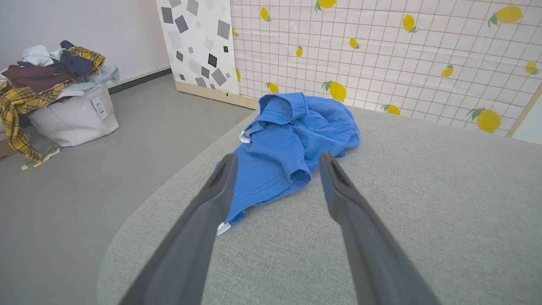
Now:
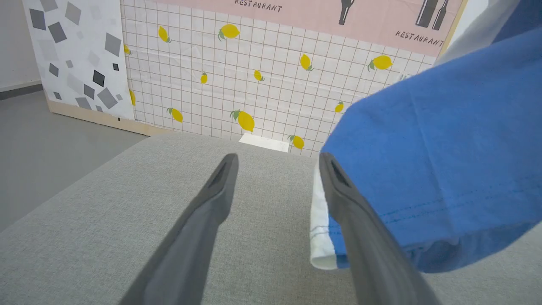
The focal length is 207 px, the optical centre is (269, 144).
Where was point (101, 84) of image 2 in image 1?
[214, 65]
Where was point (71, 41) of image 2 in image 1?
[191, 30]
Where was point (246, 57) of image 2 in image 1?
[342, 25]
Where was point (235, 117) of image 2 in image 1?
[327, 88]
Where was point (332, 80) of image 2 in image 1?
[441, 40]
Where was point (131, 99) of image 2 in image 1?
[237, 77]
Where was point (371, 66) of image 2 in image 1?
[492, 20]
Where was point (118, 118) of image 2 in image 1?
[226, 94]
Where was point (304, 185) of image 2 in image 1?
[414, 137]
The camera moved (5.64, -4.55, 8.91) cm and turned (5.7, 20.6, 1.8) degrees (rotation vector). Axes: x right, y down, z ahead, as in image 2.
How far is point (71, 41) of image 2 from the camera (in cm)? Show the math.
Same point in image 1: (191, 30)
Lens distortion: too large to triangulate
Estimated depth ~ 89.8 cm
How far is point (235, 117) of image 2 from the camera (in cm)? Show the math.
Same point in image 1: (327, 88)
Lens distortion: small
With the camera's turn undone = (327, 88) rotated by (-5.7, -20.6, -1.8) degrees = (249, 111)
Parallax in x = 249 - 235 = 14 px
Pixels from centre = 249 - 269 = -20 px
Depth = (focal length * move right - pixels from centre * move ahead) / parallax = (207 * 5.64 - (-20) * 8.91) / 14 = (1167.48 - (-178.2)) / 14 = 1345.68 / 14 = 96.1 cm
